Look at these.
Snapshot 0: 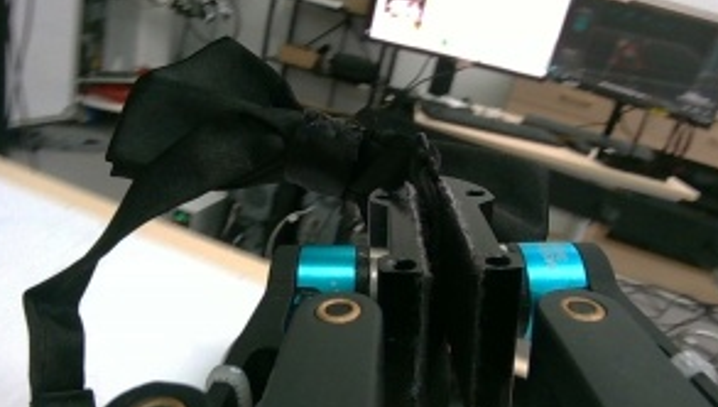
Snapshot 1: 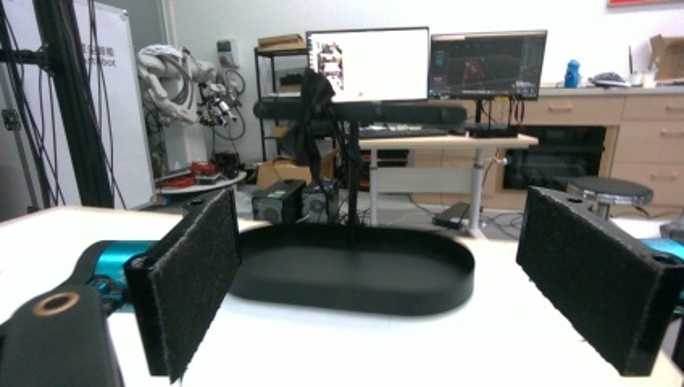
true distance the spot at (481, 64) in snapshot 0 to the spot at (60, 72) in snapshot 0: 1.7 metres
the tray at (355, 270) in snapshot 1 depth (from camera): 0.4 metres
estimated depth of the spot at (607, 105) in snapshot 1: 2.2 metres
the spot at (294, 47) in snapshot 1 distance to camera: 3.0 metres
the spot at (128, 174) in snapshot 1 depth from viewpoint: 2.3 metres
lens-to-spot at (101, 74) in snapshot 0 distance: 2.7 metres
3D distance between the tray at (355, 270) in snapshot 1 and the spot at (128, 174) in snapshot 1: 2.3 metres
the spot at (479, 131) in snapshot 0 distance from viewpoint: 1.5 metres
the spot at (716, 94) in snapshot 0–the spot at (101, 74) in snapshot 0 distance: 2.7 metres
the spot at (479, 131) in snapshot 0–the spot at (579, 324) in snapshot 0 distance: 1.5 metres
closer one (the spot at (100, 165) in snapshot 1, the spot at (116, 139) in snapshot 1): the spot at (100, 165) in snapshot 1
